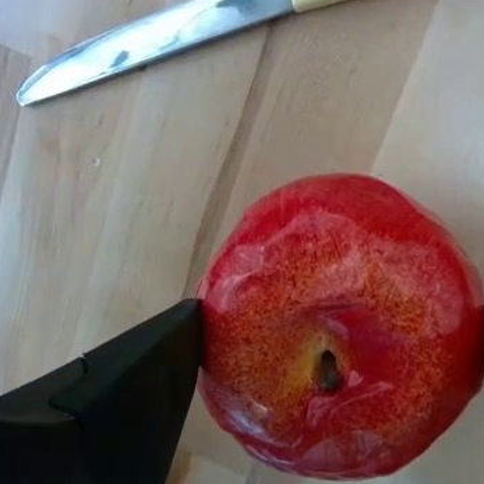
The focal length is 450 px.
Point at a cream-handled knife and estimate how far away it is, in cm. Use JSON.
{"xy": [235, 7], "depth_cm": 13.5}
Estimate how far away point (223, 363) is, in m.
0.094
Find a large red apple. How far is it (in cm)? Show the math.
Position in the image: (343, 374)
Edge pixels: (204, 326), (483, 326)
Size in pixels = 483 - 204 = 279 px
Physical size ≈ 6.0 cm
Depth = focal length × physical size / size in pixels = 450 × 6.0 / 279 = 9.7 cm
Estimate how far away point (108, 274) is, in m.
0.163
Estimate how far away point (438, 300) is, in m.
0.090
